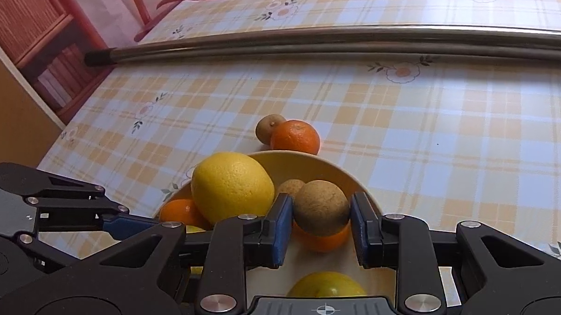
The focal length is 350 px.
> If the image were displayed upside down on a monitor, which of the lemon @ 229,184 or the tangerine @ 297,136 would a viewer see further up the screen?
the lemon
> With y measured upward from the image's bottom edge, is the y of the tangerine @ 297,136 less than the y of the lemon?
no
